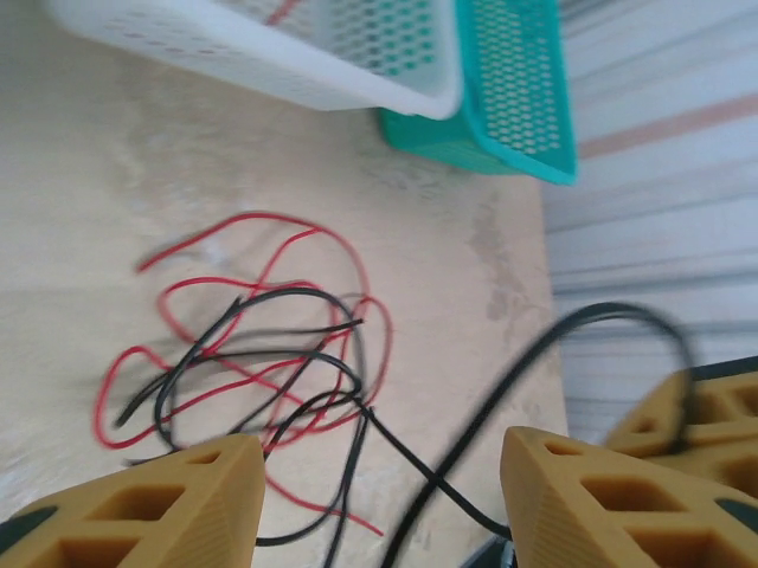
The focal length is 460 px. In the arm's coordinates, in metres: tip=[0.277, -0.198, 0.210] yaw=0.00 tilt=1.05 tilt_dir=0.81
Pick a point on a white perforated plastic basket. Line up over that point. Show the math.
White perforated plastic basket: at (297, 60)
Going straight down, the gripper lands at: (62, 409)
Gap right in the picture ~ 0.042 m
Gap up in the picture ~ 0.160 m
Picture right, in the arm's axes = (cos(yaw), sin(yaw)) = (cos(0.00), sin(0.00)) = (1.000, 0.000)
Picture up, in the arm's axes = (-sin(yaw), cos(yaw)) = (0.000, 1.000)
Move = gap right * picture right + gap up * picture up = 0.042 * (1.000, 0.000) + 0.160 * (0.000, 1.000) = (0.042, 0.160) m
Target = tip + move = (0.277, -0.198) + (0.042, 0.160) = (0.319, -0.038) m
Distance to move = sqrt(0.042**2 + 0.160**2) = 0.165 m
Lined up to begin with (within 0.02 m)? 0.165 >= 0.02, so no
